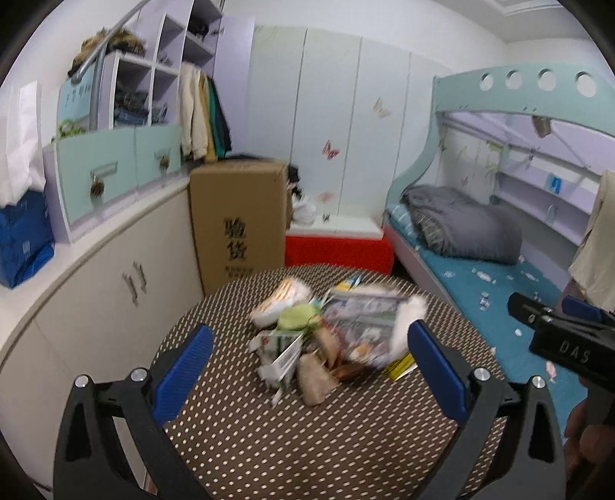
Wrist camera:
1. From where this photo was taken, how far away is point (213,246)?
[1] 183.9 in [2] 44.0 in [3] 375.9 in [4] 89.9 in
[2] 44.0 in
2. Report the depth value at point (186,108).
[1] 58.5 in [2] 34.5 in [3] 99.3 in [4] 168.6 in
[2] 34.5 in
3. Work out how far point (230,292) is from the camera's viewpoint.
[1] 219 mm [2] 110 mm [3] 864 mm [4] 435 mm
[4] 435 mm
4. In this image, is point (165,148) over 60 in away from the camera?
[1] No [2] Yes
[1] No
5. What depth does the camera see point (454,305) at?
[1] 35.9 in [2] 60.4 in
[1] 35.9 in
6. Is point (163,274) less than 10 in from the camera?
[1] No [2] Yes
[1] No
